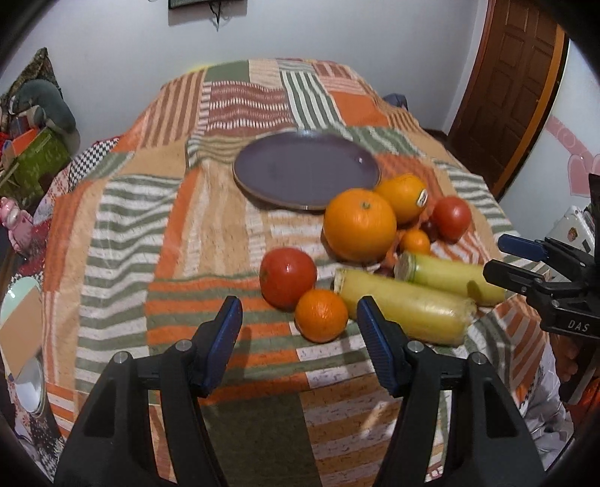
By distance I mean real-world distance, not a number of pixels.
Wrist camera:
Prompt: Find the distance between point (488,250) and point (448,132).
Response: About 220.9 cm

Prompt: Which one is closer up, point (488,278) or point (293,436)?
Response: Point (293,436)

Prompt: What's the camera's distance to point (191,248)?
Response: About 21.3 cm

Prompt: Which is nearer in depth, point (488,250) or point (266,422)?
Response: Point (266,422)

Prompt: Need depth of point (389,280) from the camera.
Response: About 15.8 cm

